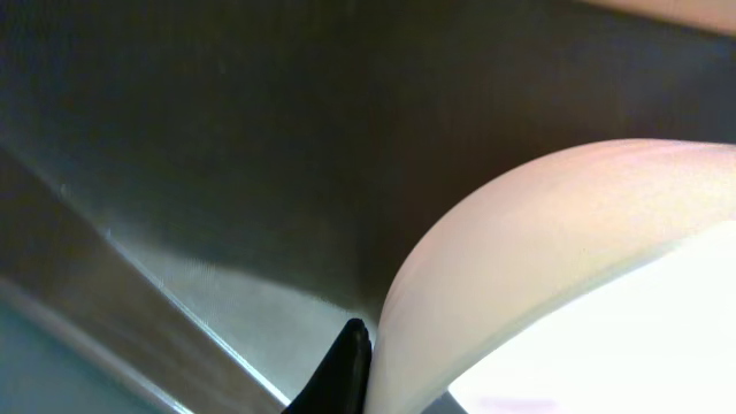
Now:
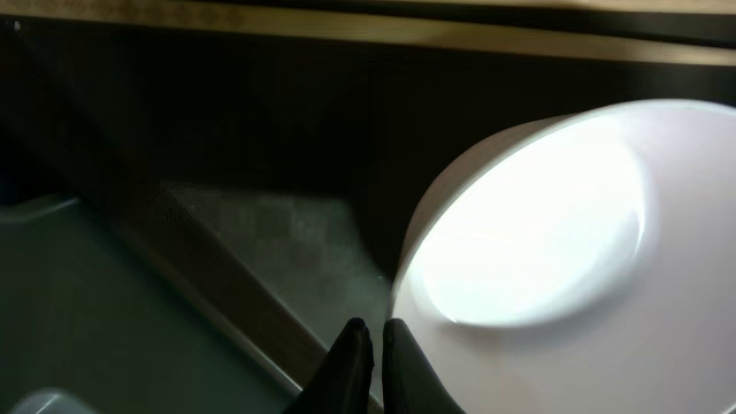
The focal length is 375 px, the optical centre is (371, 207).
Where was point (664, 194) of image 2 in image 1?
out of view
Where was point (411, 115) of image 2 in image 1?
[426, 89]
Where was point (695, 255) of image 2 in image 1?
out of view
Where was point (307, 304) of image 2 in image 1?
[242, 332]
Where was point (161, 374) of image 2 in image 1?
out of view
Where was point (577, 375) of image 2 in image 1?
out of view
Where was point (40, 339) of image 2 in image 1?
out of view
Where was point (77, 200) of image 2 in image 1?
out of view
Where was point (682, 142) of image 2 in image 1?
out of view
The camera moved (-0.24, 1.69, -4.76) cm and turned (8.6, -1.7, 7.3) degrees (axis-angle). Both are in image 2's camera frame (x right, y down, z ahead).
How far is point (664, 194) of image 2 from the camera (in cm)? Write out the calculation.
Same point in image 1: out of view, so can't triangulate
Depth by eye: about 12.8 cm
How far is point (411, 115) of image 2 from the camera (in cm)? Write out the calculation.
Same point in image 1: (426, 89)
Lens distortion: small
With the camera's turn undone = (426, 89) rotated by (-8.6, 1.7, -7.3) degrees = (424, 142)
Parallax in y = 142 - 115 = 27 px
Pixels from centre = 142 - 207 = -65 px
Depth = (focal length * move down - pixels from centre * move ahead) / parallax = (375 * 1.69 - (-65) * (-4.76)) / 27 = (633.75 - 309.4) / 27 = 324.35 / 27 = 12.0 cm
